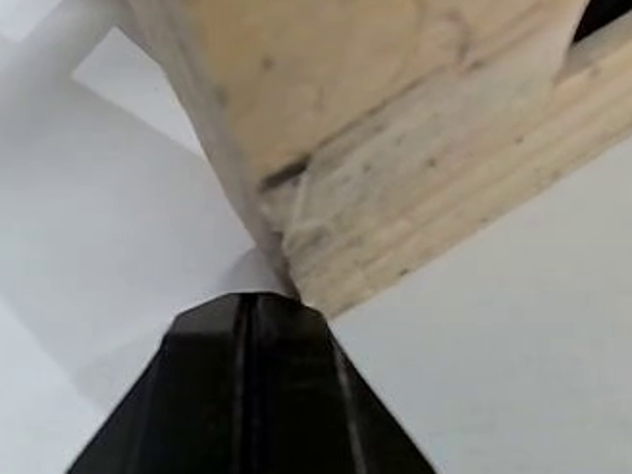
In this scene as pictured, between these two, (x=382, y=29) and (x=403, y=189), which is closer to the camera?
(x=382, y=29)

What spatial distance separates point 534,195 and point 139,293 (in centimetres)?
7.3

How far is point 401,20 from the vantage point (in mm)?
68

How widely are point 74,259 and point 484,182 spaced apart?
0.258 feet

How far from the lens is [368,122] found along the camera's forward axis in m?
0.074

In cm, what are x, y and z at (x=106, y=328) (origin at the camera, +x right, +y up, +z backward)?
(-3.8, -1.7, -10.2)

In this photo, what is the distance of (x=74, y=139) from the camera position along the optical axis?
0.135m

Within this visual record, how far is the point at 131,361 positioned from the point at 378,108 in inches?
2.33

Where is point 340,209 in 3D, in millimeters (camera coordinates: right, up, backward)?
(3, 4, -84)

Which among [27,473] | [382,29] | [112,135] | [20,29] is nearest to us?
[382,29]

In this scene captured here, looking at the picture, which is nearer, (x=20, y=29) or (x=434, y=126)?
(x=434, y=126)

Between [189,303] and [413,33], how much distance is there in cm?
5.8

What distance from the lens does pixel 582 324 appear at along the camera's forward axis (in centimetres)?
9.3

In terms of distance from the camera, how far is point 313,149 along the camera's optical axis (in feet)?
0.235

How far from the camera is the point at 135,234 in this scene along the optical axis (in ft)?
0.375

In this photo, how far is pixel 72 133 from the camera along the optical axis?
0.137m

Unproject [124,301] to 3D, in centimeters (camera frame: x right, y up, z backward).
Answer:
(-3.6, -1.2, -10.5)

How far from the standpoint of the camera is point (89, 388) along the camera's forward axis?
9.6cm

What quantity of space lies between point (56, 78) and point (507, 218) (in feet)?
0.388

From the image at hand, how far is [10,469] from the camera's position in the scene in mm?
90

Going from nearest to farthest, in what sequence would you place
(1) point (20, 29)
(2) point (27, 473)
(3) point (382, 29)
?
(3) point (382, 29) < (2) point (27, 473) < (1) point (20, 29)

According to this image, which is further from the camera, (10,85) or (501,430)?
(10,85)
